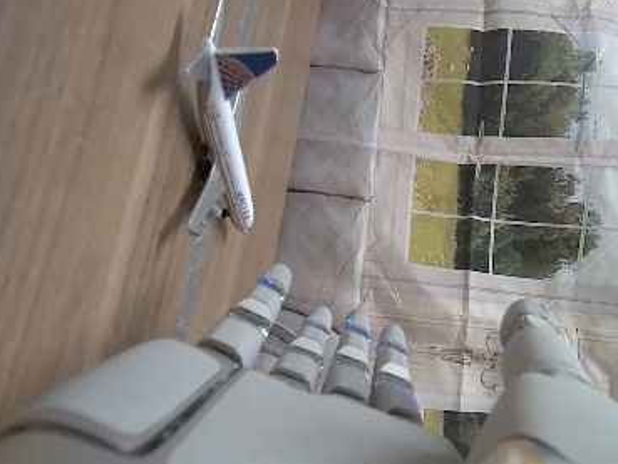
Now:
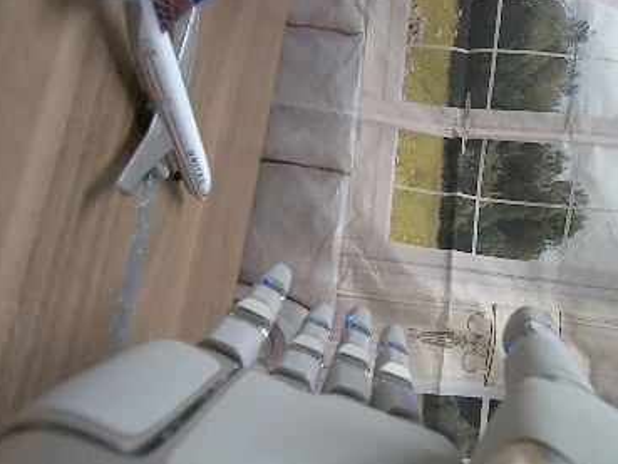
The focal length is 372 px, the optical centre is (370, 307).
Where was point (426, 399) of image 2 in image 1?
[446, 415]
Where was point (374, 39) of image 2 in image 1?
[391, 76]
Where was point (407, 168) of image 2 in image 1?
[424, 193]
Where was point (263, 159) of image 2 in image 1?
[290, 189]
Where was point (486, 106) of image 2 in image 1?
[499, 133]
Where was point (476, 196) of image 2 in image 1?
[491, 219]
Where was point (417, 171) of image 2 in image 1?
[434, 196]
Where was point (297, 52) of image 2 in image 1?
[320, 90]
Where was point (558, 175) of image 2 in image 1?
[571, 196]
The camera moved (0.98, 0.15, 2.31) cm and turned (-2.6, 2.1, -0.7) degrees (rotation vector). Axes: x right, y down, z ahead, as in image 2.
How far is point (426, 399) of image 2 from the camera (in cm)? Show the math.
Match in image 1: (446, 415)
Lens distortion: small, but non-square pixels can throw off triangulation
Estimated depth ≈ 52.9 cm
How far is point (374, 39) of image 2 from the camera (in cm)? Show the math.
Match in image 1: (391, 76)
Lens distortion: small, but non-square pixels can throw off triangulation
Estimated depth ≈ 53.3 cm
